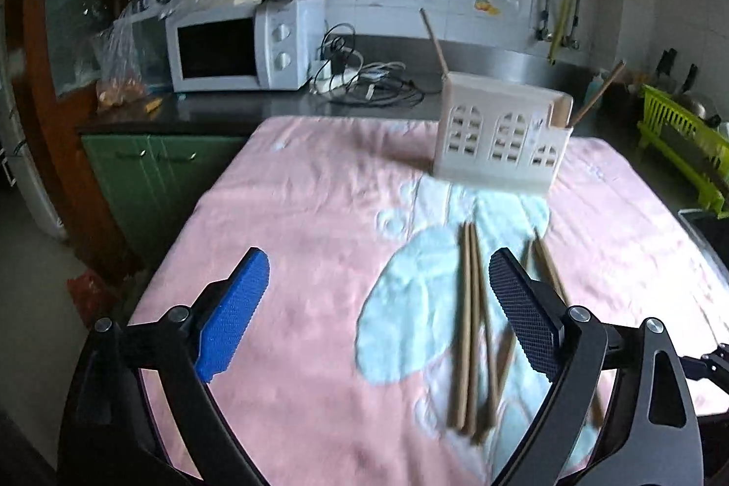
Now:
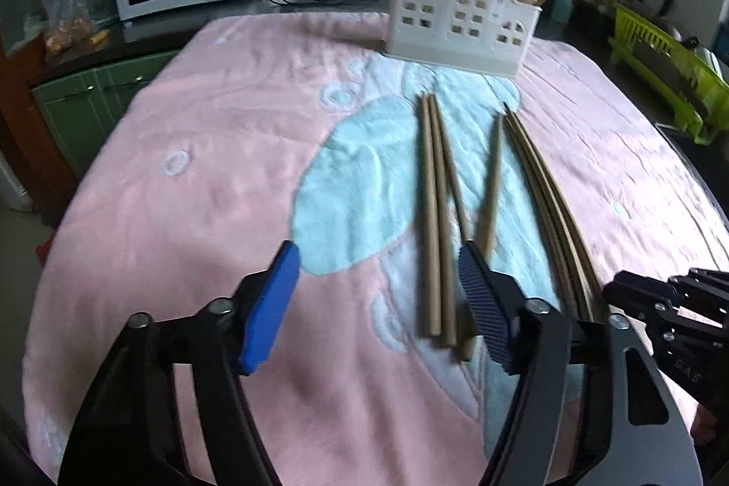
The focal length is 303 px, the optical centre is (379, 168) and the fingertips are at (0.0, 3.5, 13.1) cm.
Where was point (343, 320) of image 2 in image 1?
[394, 415]
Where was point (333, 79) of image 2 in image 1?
[387, 206]
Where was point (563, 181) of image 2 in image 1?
[578, 300]
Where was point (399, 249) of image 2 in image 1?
[439, 365]
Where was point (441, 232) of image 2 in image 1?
[472, 351]
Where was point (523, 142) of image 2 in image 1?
[546, 268]
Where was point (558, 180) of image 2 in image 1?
[574, 300]
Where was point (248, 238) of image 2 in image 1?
[320, 353]
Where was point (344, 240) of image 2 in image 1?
[397, 359]
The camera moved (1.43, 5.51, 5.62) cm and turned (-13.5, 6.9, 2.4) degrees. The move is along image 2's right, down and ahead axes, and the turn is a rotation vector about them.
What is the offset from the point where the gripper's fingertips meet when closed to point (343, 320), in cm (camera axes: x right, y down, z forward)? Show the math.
Match in image 1: (394, 415)
Lens distortion: too large to triangulate
Estimated depth: about 14.6 cm
Right of the camera: about -1.9 cm
Down from the camera: about 8.1 cm
From the fingertips = (right, down, depth) - fingertips = (-1.9, 8.1, 14.6) - (0.0, 3.5, 13.1) = (-1.9, 4.6, 1.5) cm
Between the fingers? no
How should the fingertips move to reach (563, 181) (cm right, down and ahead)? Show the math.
Match in image 1: (578, 300)
Lens distortion: too large to triangulate
Estimated depth: about 24.0 cm
Right of the camera: about 16.8 cm
Down from the camera: about 1.2 cm
From the fingertips = (right, down, depth) - fingertips = (16.8, 1.2, 24.0) - (0.0, 3.5, 13.1) = (16.8, -2.3, 10.9) cm
Between the fingers? no
